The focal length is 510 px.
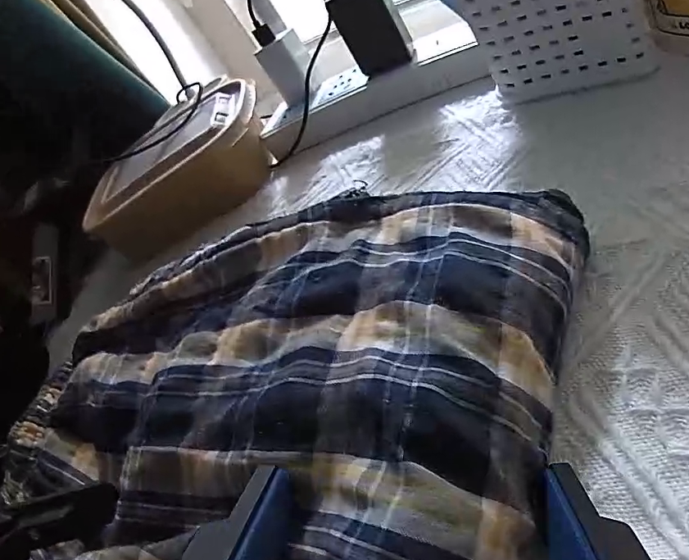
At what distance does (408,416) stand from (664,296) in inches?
3.55

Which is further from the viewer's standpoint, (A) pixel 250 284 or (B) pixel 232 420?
(A) pixel 250 284

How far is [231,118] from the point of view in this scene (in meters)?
0.35

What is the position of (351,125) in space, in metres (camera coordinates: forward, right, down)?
(0.359, 0.003, -0.115)

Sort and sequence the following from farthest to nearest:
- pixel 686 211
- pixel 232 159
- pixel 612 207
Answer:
pixel 232 159
pixel 612 207
pixel 686 211

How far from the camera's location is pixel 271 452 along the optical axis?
12.4cm

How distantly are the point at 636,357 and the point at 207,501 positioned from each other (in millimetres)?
130

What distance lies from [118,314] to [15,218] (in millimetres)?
331

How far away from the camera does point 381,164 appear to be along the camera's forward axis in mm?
294

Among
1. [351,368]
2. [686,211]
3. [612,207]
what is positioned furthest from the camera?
[612,207]

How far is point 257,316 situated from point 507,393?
84 millimetres

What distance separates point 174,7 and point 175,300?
6.444ft

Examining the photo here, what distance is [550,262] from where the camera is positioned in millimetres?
136

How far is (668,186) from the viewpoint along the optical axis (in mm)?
161

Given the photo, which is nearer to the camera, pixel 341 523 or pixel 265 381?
pixel 341 523

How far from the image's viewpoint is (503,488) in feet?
0.32

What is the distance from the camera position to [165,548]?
0.12m

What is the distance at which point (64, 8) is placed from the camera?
0.40 m

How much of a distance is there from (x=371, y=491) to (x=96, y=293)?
15.71 inches

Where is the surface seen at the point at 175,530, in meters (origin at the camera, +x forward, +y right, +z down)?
(0.132, -0.054, 0.073)

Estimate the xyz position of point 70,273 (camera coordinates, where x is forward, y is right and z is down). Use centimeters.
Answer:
(44.3, -27.2, -1.4)

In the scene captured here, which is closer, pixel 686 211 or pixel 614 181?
pixel 686 211

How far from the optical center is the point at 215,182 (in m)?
0.35
